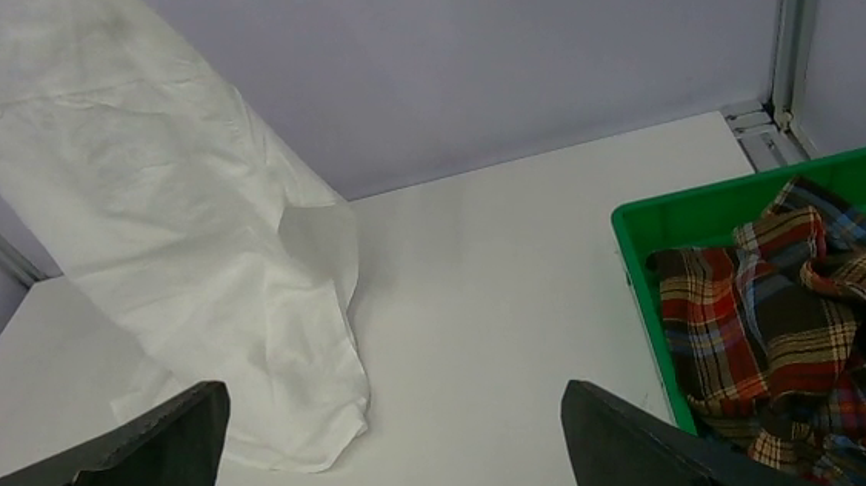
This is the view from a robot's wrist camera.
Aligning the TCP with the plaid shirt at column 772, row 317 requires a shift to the right.
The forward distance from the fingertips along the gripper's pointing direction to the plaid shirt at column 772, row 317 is 17 cm.
